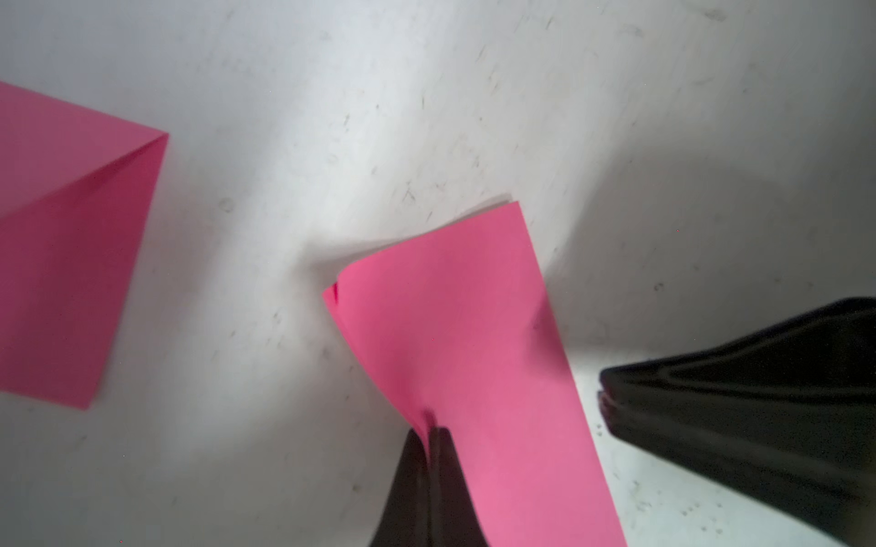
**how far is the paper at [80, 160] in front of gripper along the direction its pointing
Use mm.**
The paper at [80, 160] is 17 mm ahead.

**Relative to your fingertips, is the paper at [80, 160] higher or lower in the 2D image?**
In the 2D image, the paper at [80, 160] appears higher than the fingertips.

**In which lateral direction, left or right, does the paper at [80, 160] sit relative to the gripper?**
The paper at [80, 160]? left.

